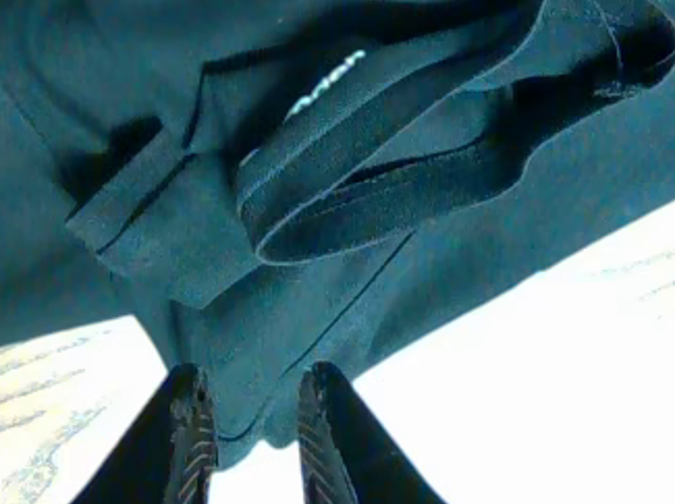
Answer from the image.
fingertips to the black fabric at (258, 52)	0.135 m.
